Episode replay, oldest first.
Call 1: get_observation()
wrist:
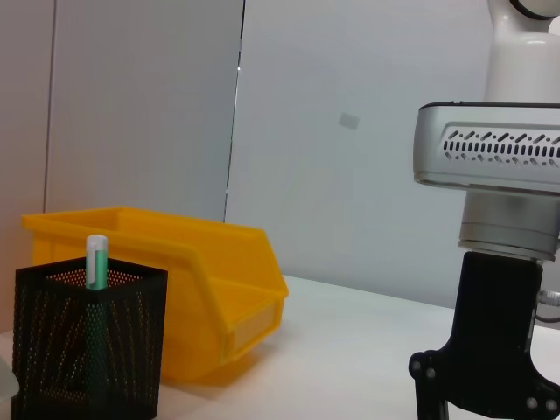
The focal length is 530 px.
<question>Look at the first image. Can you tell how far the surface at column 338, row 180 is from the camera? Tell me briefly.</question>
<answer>It's roughly 86.7 centimeters from the lens.</answer>
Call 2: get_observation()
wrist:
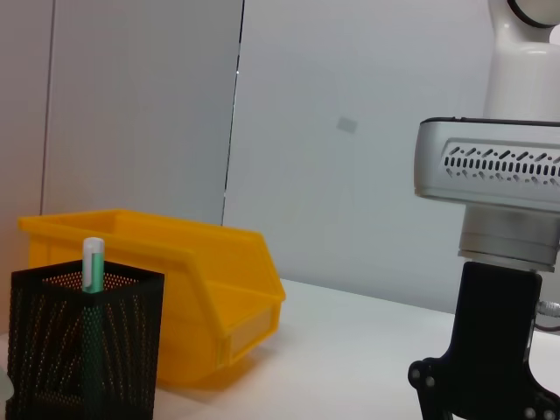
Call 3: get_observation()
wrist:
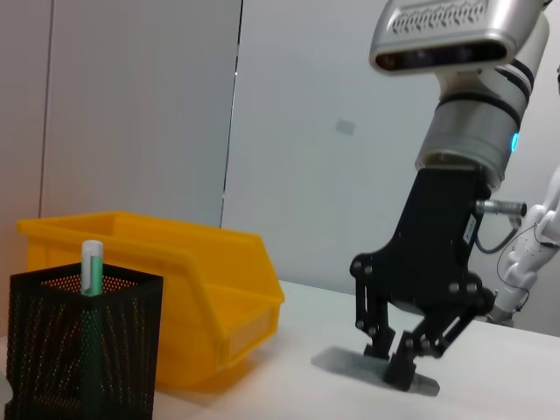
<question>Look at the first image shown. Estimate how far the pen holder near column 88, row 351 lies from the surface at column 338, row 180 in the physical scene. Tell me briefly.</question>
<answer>It comes to 59.5 centimeters.</answer>
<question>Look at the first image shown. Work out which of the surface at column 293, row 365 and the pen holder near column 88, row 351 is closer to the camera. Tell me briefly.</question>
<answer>The pen holder near column 88, row 351.</answer>
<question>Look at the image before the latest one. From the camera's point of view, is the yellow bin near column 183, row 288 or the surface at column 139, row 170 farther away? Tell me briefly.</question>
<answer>That would be the surface at column 139, row 170.</answer>
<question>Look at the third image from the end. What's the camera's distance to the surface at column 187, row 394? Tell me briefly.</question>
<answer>44.0 centimeters.</answer>
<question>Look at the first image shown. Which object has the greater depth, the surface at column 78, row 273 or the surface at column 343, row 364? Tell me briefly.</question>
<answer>The surface at column 343, row 364, by depth.</answer>
